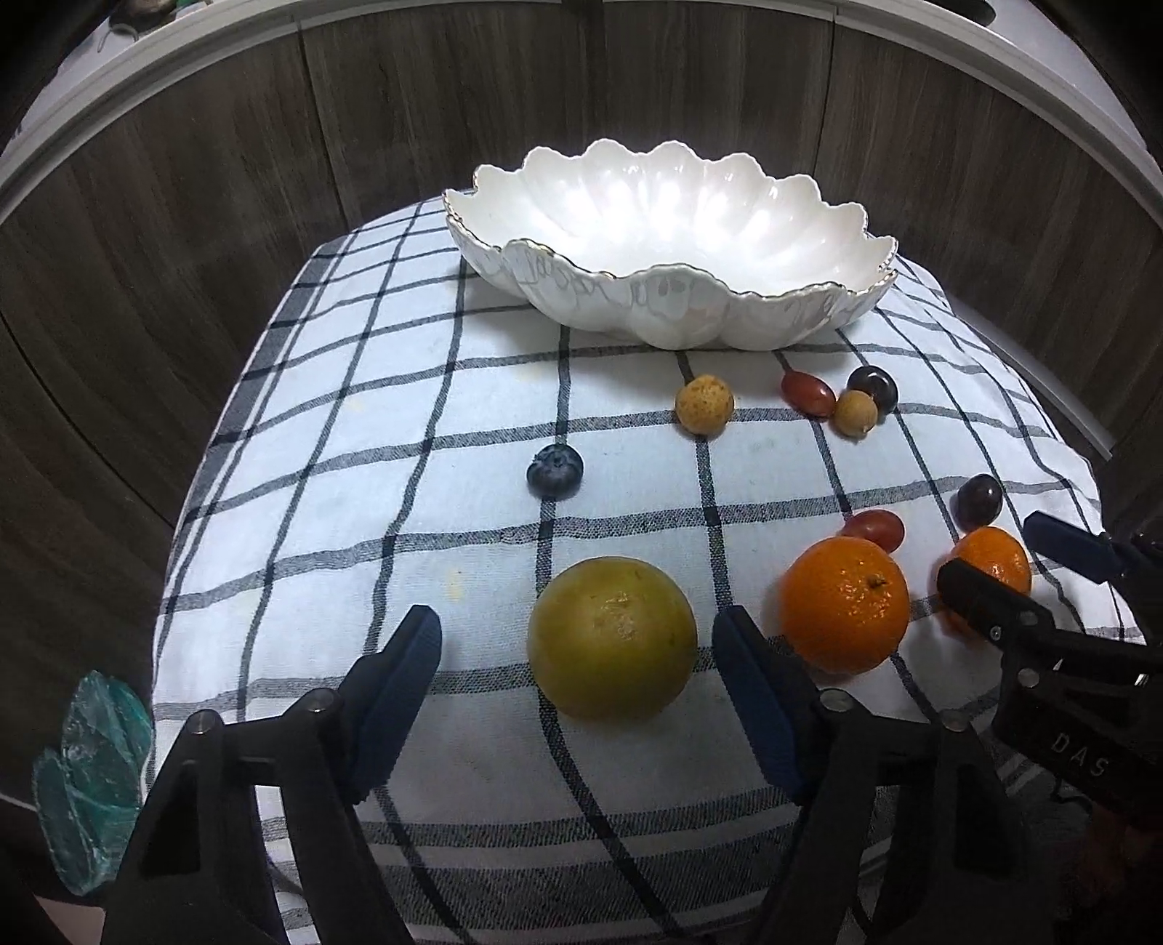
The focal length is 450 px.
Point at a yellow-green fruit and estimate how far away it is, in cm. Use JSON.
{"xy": [611, 624], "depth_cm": 10.1}
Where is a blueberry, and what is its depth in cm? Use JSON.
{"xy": [554, 470], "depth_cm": 16.6}
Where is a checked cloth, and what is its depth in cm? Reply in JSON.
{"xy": [389, 411], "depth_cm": 20.6}
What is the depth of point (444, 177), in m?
0.464
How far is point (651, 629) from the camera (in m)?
0.102
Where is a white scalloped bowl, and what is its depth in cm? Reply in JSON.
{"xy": [668, 247], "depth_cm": 29.1}
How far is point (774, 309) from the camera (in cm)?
15.7
